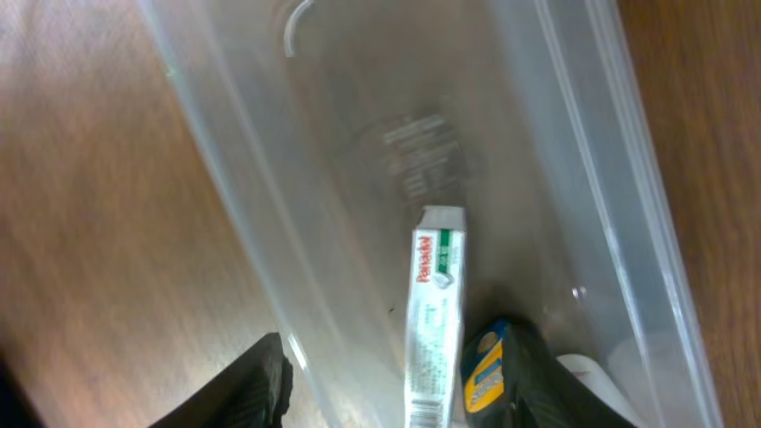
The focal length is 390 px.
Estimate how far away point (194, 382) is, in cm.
27.6
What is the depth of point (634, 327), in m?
0.229
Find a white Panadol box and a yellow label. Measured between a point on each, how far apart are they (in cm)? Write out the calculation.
White Panadol box: pixel (434, 312), depth ≈ 18.2 cm
Yellow label: pixel (486, 371), depth ≈ 19.3 cm
Gap across the image ≈ 4.3 cm
Depth gap = 19.3 − 18.2 = 1.1 cm
Distance = √(gap across the image² + depth gap²) = √(4.3² + 1.1²) = 4.4 cm
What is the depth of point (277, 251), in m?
0.247
